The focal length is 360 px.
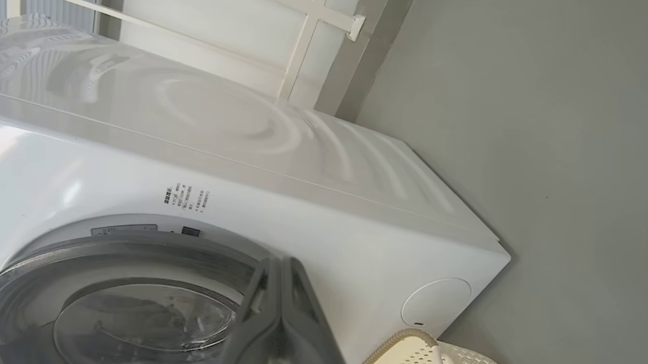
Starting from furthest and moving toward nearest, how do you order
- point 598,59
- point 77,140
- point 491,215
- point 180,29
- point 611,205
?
point 180,29 → point 491,215 → point 598,59 → point 611,205 → point 77,140

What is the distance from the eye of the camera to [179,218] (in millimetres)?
373

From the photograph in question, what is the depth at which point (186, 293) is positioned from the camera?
426 mm

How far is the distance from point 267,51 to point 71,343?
945 millimetres

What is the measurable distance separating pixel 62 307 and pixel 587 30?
78.1 cm

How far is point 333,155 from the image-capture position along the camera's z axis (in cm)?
55.4

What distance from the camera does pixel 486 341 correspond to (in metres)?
0.524

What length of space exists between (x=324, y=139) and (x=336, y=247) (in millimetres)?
228

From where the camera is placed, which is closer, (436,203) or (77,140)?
(77,140)

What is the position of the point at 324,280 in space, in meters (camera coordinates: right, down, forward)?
(0.000, 0.129, 0.458)

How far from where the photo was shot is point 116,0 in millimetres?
956

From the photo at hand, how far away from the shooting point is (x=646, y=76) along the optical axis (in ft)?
1.452

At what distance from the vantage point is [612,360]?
1.257 ft

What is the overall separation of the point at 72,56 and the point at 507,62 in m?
0.693

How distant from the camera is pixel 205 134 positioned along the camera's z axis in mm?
429

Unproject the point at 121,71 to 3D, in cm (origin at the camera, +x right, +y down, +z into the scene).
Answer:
(-29.5, -16.4, 48.8)

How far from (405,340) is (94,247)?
0.419 metres

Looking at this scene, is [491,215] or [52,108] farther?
[491,215]

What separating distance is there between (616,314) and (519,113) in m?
0.317

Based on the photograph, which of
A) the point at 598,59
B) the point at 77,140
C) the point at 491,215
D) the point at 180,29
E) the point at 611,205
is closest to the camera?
the point at 77,140

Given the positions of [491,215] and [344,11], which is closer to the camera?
[491,215]

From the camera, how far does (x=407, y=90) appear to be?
36.93 inches

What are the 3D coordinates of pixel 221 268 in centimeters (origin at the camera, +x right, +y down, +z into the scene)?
(-10.8, 9.3, 35.8)
